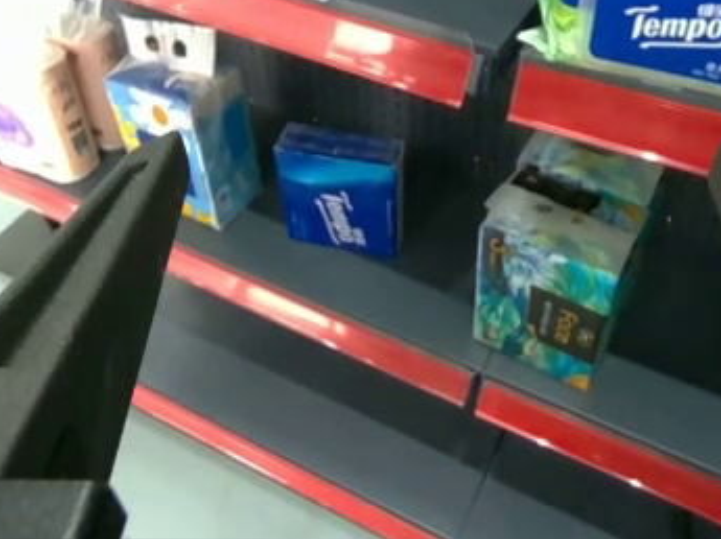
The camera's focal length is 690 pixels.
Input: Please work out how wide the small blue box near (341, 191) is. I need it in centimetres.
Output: ~15.8cm
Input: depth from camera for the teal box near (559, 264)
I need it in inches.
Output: ~24.8in
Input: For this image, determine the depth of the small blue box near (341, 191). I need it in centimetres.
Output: ~84.0cm
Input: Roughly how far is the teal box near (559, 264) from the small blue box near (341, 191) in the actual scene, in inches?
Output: ~12.2in
